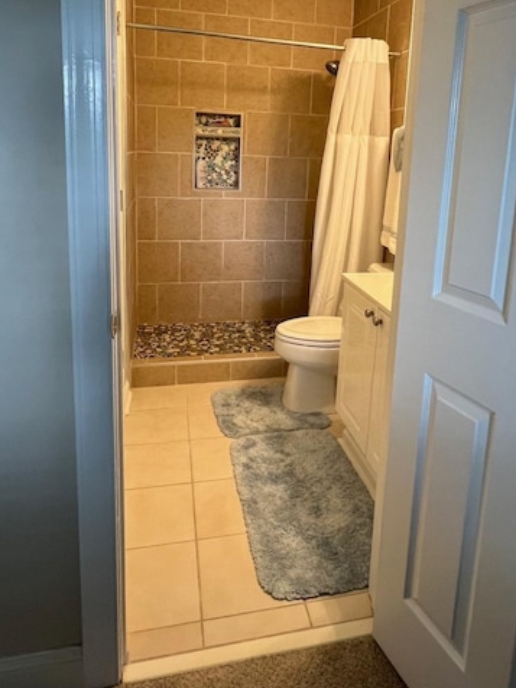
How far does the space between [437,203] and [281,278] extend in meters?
2.50

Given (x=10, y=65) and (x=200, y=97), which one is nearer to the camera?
(x=10, y=65)

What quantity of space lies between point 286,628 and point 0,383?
1.08 m

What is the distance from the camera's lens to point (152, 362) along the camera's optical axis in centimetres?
293

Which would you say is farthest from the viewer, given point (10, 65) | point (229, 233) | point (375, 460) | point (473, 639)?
point (229, 233)

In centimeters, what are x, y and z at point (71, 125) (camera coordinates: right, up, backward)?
(-38, 46, -94)

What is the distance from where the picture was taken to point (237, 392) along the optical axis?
2946 mm

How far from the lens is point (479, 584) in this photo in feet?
3.70

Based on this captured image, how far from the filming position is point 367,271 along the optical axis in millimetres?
2819

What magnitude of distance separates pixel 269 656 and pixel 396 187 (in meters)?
1.85

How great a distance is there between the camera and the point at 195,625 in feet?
5.36

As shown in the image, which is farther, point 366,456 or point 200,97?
point 200,97

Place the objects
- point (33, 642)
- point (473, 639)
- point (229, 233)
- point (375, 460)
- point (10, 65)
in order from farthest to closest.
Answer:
1. point (229, 233)
2. point (375, 460)
3. point (33, 642)
4. point (473, 639)
5. point (10, 65)

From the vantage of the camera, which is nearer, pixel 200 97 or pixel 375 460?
pixel 375 460

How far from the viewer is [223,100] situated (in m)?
2.99

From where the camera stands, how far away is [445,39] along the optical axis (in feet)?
3.00

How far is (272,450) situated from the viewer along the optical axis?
7.93ft

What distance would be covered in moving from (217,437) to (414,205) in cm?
170

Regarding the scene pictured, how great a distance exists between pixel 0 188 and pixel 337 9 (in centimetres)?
285

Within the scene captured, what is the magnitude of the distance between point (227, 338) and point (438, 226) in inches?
92.1

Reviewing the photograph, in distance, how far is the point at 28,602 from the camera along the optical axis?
135 centimetres

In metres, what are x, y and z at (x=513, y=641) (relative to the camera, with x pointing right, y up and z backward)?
(0.49, -0.54, -1.06)

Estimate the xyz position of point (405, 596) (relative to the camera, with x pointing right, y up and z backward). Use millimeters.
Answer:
(383, -610, -1402)
